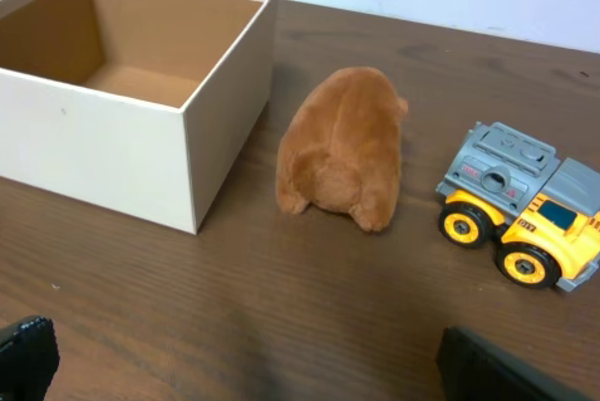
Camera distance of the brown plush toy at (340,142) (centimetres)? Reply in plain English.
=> From the lens, the brown plush toy at (340,142) is about 25.0 centimeters away.
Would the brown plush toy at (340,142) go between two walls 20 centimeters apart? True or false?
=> True
